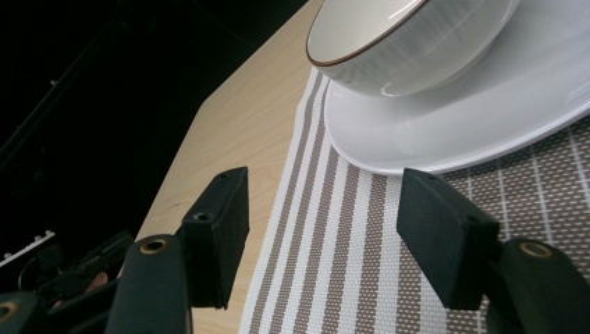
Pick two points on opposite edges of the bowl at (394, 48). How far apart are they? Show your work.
Real size ≈ 9.5 cm
Edge pixels: (306, 48), (489, 48)
Apparent size = 489 − 306 = 183 px
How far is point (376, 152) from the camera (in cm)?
17.8
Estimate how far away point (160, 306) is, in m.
0.051
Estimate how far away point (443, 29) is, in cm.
12.2
